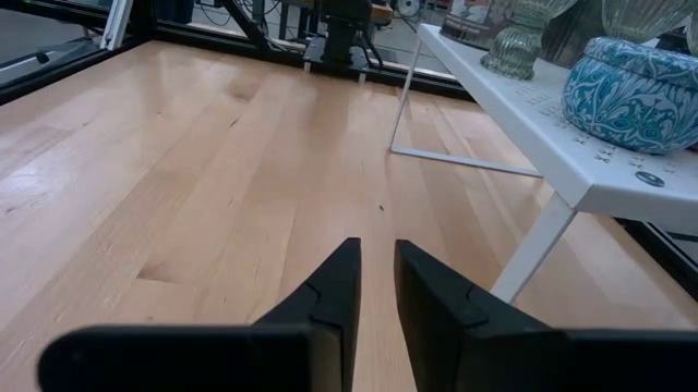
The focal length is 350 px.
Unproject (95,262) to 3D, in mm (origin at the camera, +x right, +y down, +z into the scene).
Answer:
(-172, 46, 239)

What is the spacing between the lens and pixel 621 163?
14.3cm

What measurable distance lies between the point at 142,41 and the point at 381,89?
437 mm

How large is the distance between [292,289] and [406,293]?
0.584 ft

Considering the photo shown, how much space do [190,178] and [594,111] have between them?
12.45 inches

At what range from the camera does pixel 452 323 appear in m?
0.06

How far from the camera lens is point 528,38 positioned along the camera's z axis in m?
0.24

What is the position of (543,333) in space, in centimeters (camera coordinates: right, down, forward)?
(2.3, 1.6, 4.0)

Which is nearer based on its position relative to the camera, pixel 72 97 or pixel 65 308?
pixel 65 308

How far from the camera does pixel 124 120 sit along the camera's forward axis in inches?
15.76

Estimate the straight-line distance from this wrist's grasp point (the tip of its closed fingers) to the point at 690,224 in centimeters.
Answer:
12.2

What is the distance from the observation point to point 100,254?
245mm

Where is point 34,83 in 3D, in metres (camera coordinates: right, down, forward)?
(-0.378, -0.135, 0.423)

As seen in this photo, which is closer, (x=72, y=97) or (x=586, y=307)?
(x=586, y=307)

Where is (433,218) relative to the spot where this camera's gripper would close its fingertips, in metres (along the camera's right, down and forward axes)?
(0.076, 0.005, 0.250)

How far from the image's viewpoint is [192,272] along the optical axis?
0.25 meters

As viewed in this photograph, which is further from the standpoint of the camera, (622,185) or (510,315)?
(622,185)

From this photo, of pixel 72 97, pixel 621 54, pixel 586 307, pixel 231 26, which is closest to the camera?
pixel 621 54

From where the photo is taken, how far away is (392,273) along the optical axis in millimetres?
285

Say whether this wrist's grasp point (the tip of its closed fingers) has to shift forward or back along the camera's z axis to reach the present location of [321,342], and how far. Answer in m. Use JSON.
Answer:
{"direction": "back", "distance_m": 0.070}

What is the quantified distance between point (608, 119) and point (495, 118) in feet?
0.17

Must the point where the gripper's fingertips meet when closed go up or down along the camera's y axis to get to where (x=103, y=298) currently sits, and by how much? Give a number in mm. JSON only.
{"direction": "down", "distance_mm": 46}

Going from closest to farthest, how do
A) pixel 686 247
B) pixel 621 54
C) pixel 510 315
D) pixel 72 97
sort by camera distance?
pixel 510 315
pixel 621 54
pixel 686 247
pixel 72 97

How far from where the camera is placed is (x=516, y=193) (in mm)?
437

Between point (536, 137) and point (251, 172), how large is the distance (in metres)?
0.28

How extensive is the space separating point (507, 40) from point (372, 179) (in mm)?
196

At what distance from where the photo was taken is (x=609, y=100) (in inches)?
6.03
